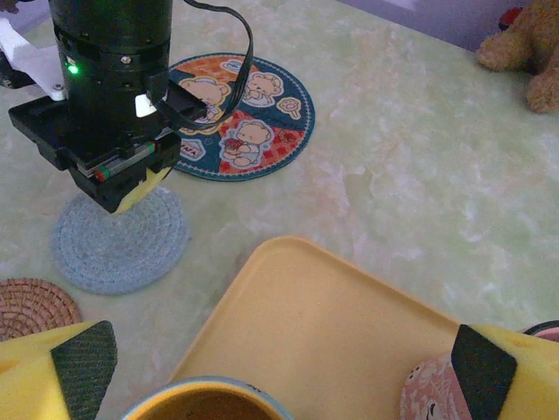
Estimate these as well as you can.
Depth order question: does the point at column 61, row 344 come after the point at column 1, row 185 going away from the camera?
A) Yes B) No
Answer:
B
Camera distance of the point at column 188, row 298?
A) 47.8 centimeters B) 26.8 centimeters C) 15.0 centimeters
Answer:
B
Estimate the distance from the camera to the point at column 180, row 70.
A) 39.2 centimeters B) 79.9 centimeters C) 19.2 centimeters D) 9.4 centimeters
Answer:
A
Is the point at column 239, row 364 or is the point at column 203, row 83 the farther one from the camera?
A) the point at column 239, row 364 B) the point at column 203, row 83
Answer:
B
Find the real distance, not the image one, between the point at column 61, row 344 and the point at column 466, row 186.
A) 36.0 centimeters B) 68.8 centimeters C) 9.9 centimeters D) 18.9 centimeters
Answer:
A
